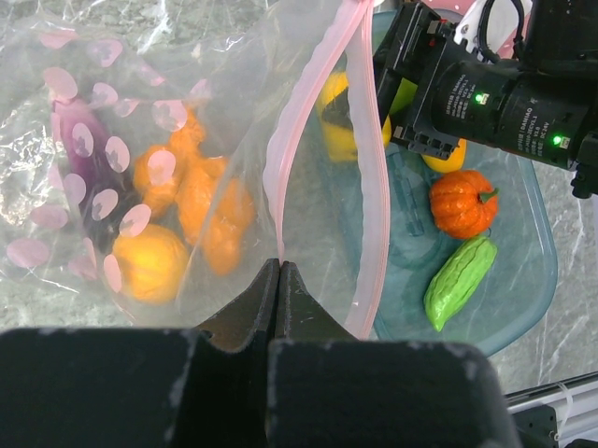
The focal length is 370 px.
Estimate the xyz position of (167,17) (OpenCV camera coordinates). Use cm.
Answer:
(-13.0, -21.0, 36.2)

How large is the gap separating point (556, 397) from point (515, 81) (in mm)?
493

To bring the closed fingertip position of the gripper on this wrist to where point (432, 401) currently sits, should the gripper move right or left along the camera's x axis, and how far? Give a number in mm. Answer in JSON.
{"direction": "right", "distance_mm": 17}

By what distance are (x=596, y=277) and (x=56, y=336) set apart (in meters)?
0.729

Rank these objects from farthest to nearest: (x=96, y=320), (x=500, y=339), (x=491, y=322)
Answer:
(x=491, y=322)
(x=500, y=339)
(x=96, y=320)

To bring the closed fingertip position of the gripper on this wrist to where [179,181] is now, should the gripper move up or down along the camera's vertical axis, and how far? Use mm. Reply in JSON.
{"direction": "up", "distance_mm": 56}

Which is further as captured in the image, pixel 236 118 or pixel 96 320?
pixel 236 118

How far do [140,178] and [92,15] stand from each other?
0.559 ft

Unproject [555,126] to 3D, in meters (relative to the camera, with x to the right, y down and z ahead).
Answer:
(0.158, -0.061, 0.222)

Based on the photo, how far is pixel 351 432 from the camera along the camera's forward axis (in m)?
0.028

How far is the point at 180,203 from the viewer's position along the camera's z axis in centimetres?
30.9

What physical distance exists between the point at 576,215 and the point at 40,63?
71.0 centimetres

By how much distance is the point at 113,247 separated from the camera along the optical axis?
0.288m

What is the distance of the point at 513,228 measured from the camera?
0.507 meters

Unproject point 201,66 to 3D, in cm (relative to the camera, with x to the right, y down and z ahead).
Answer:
(-9.8, -16.3, 37.1)

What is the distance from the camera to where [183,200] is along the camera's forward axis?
1.013 feet

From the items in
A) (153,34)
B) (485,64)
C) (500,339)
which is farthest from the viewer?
(500,339)

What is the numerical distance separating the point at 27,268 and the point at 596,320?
749 mm

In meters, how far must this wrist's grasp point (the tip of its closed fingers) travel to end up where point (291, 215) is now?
0.249

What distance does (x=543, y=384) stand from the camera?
516mm

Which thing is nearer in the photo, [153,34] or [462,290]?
[153,34]

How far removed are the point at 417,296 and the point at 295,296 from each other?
37.8 cm

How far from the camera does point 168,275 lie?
0.949 feet

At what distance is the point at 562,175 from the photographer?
0.551 metres

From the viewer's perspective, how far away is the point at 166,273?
0.287 meters

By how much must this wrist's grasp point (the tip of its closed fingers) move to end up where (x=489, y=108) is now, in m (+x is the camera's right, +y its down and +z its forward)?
(0.139, -0.100, 0.102)

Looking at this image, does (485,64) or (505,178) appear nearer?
(485,64)
